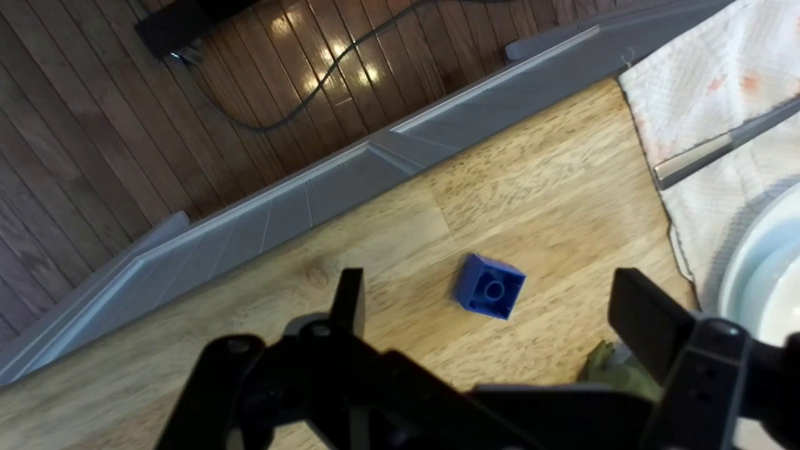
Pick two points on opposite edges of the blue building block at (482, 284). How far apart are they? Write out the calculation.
Real span ~ 3.8 cm
Opposite edges: (459, 275), (516, 298)
Apparent span = sqrt((516 - 459)**2 + (298 - 275)**2) = 61 px
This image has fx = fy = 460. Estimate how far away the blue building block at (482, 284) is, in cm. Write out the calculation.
Distance = focal length * real span / apparent span = 460 * 3.8 / 61 = 28.7 cm
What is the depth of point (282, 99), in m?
1.124
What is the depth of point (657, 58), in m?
0.288
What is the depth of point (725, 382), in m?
0.088
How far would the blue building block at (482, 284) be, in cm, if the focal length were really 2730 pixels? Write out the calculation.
Distance = focal length * real span / apparent span = 2730 * 3.8 / 61 = 170.1 cm
